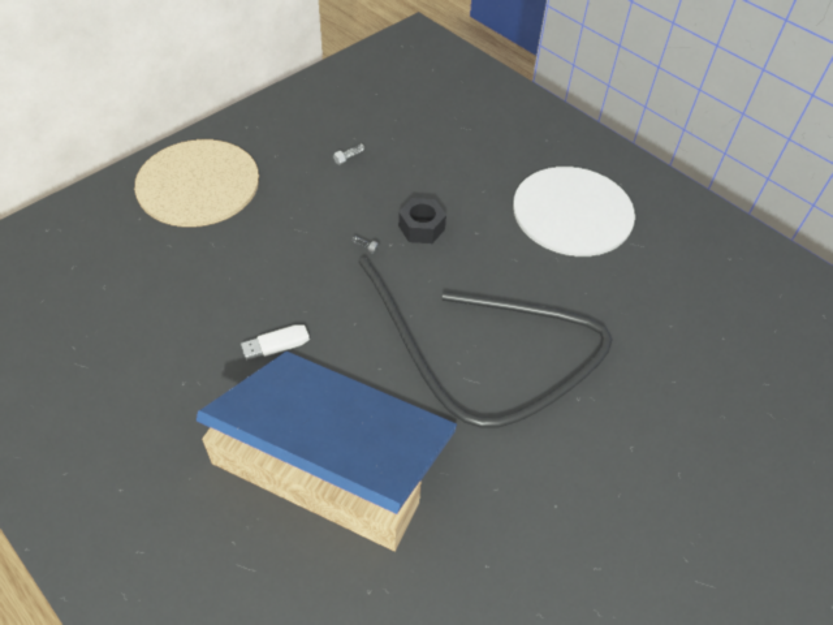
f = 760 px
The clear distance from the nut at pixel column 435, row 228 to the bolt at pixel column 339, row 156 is 7.9 cm.
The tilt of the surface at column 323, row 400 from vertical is 59°.
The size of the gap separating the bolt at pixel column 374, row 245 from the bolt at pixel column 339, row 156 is 8.6 cm.
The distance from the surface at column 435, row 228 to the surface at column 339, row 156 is 11.7 cm.
